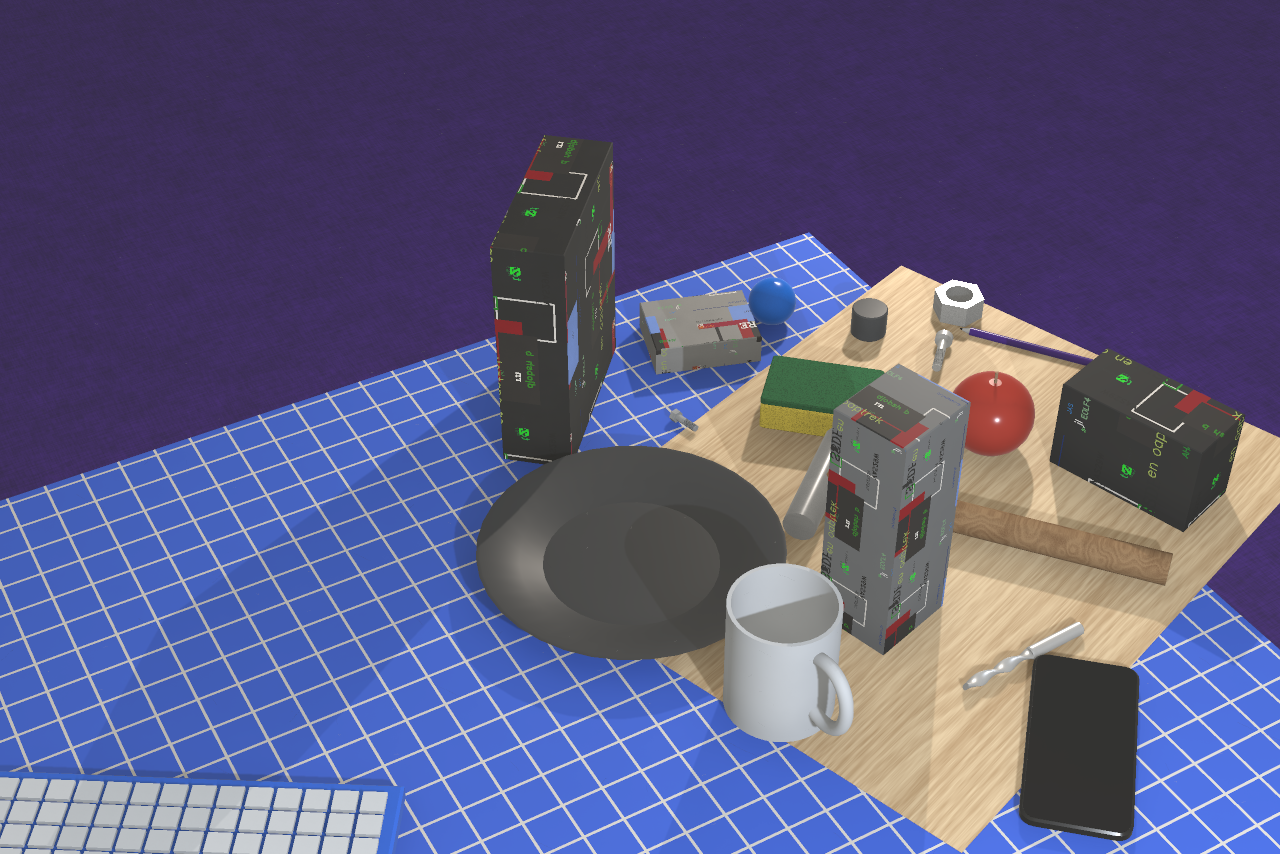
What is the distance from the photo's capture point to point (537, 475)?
1495 mm

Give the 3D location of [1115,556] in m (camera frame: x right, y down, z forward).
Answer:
(0.355, 0.097, 1.419)

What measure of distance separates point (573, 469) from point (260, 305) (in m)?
1.671

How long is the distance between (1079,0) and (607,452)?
2.670 meters

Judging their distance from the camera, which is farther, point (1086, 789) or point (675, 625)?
point (675, 625)

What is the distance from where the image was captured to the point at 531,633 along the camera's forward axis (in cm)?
136.2

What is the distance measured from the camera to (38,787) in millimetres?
1259

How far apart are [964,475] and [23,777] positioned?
0.744 m

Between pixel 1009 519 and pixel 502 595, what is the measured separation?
1.275 ft

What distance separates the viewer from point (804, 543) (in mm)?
1462

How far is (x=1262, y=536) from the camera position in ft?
8.655

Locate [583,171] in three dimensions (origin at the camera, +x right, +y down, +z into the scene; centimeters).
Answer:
(-4.4, -20.0, 148.6)

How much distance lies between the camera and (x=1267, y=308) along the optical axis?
3048 mm

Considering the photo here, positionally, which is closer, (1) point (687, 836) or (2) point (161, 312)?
(1) point (687, 836)

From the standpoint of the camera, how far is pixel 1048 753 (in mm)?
1290

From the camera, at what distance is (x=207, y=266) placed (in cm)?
314.7

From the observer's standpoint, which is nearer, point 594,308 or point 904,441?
point 904,441

